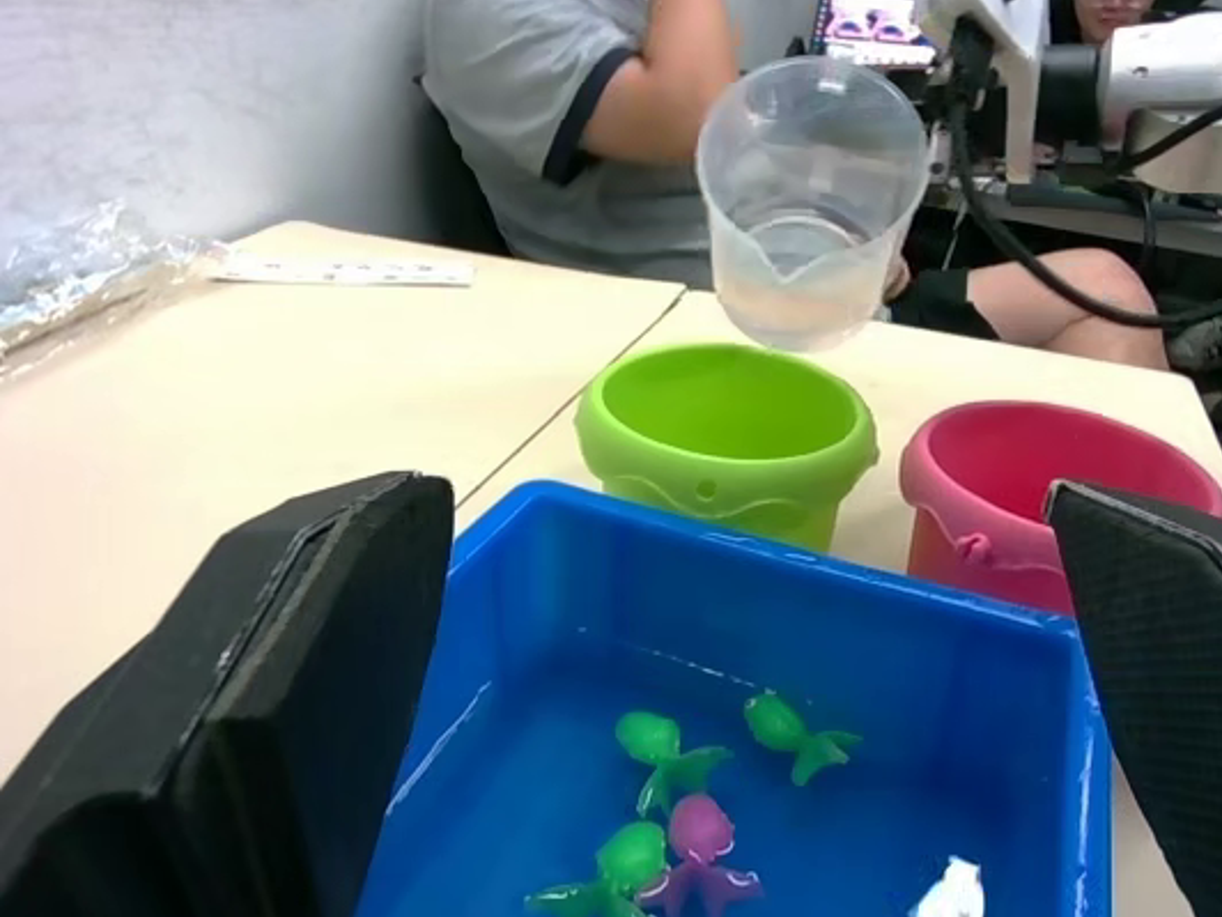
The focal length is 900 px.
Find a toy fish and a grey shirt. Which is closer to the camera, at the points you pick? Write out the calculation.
Toy fish: pixel (777, 727), depth: about 30.2 cm
Grey shirt: pixel (529, 35), depth: about 86.1 cm
Compare the depths: 30.2 < 86.1
Answer: toy fish
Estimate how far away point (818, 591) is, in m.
0.29
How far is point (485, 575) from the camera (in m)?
0.29
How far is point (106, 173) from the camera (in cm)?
64.5
